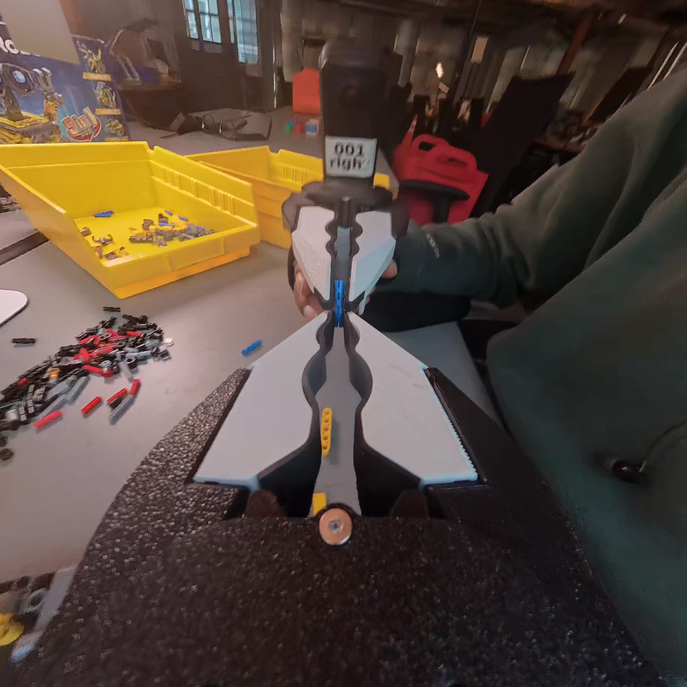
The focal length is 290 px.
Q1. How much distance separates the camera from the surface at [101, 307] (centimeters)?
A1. 32.4

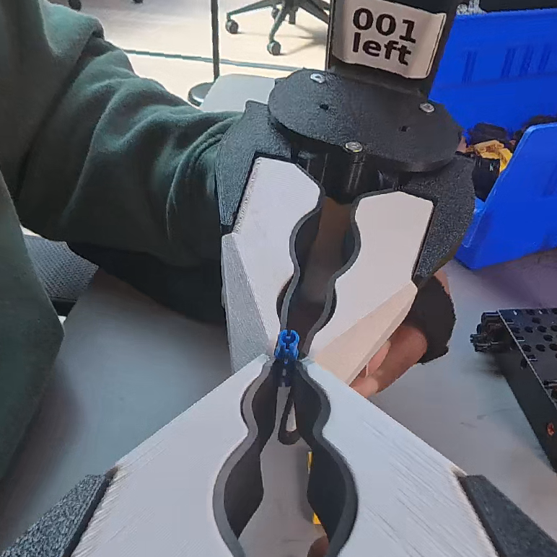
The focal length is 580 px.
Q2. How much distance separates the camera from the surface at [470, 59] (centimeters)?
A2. 57.5

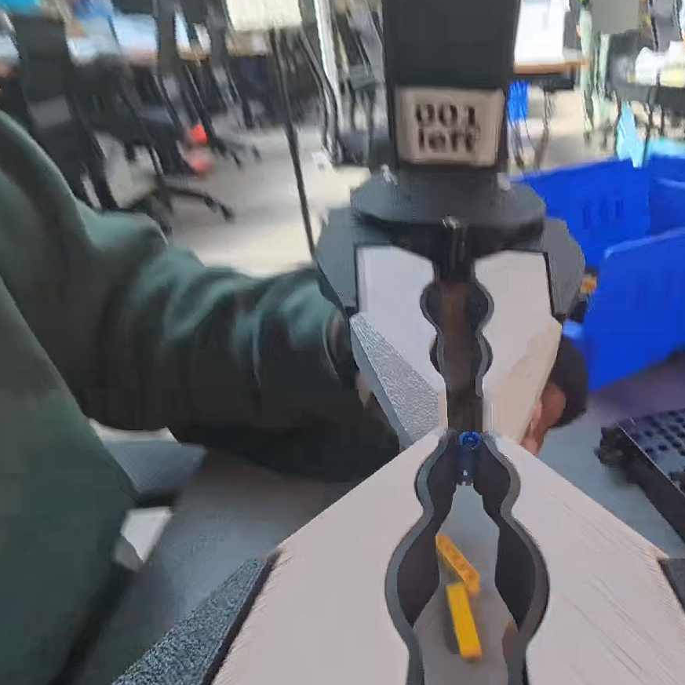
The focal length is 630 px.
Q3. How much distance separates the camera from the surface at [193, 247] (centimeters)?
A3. 378.9

